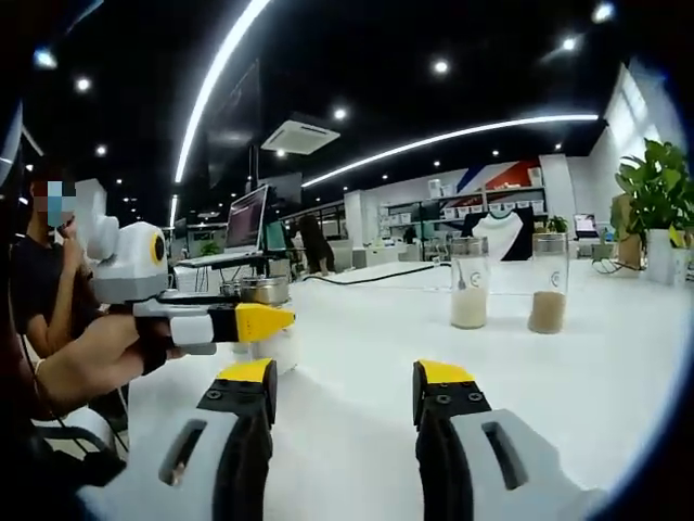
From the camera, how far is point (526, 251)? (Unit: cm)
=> about 79.5 centimeters
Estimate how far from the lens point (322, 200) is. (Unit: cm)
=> about 582.7 centimeters
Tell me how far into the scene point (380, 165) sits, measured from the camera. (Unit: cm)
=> about 522.8 centimeters
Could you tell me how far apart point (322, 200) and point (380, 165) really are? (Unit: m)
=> about 1.734 meters
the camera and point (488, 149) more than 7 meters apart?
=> no
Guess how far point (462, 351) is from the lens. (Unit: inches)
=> about 8.4 inches
